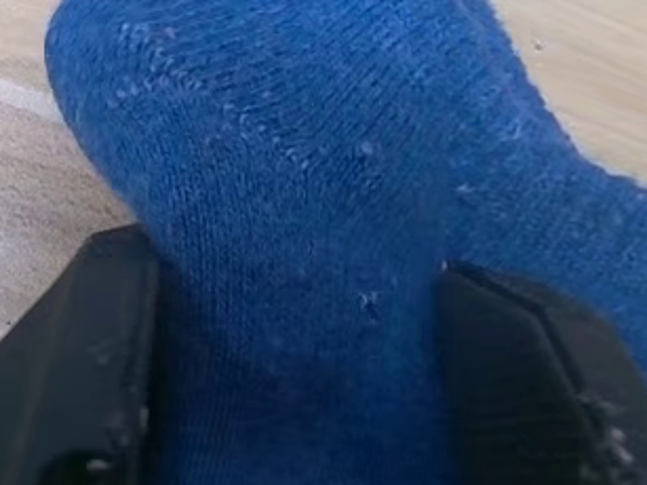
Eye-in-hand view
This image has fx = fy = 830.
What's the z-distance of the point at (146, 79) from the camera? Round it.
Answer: The depth is 4 in.
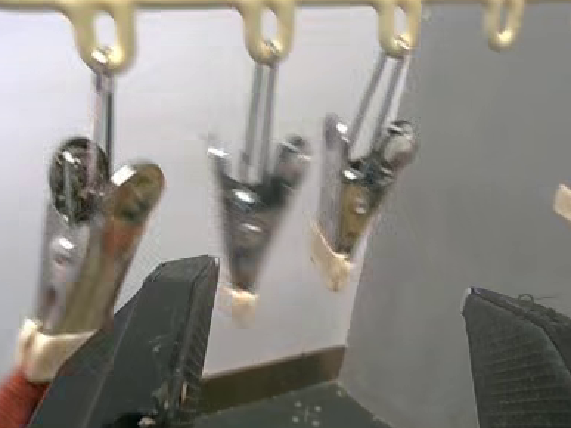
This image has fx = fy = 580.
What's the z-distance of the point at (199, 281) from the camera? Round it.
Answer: The depth is 3 in.
